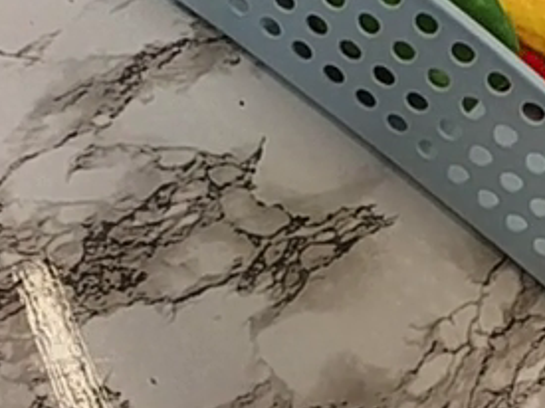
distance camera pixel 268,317 22.2 cm
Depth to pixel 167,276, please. 21.7 cm
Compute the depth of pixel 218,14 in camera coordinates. 25.7 cm
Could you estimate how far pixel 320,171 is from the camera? 25.5 cm
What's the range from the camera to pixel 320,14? 22.7 cm
